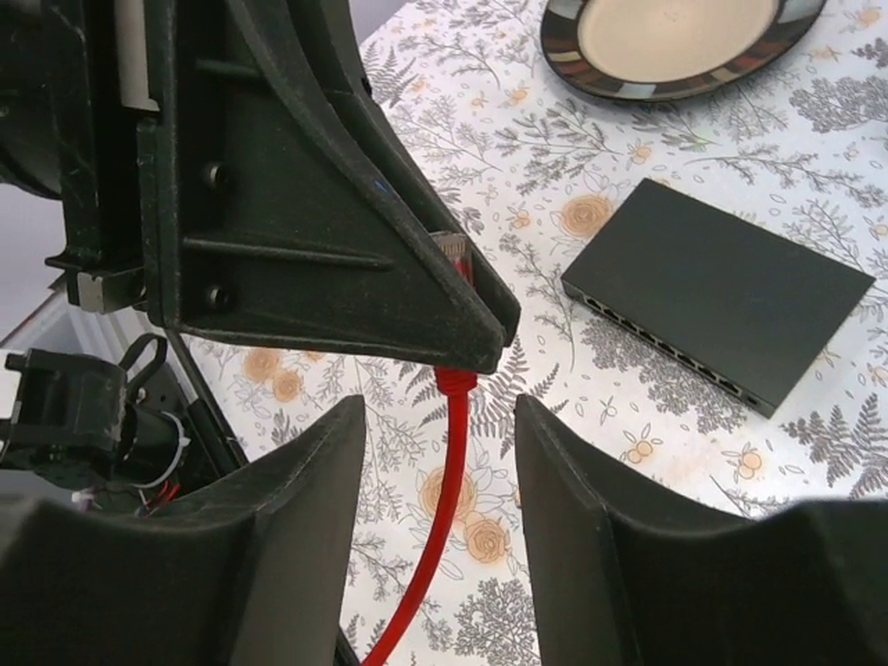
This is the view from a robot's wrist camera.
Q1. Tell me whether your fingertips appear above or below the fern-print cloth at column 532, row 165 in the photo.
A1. below

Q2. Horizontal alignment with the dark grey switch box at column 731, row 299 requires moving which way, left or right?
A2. right

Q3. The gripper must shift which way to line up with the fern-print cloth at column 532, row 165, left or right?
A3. right

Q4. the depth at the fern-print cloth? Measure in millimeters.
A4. 468 mm

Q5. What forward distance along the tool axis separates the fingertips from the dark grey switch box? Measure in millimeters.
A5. 157 mm

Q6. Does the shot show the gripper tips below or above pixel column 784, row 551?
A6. above

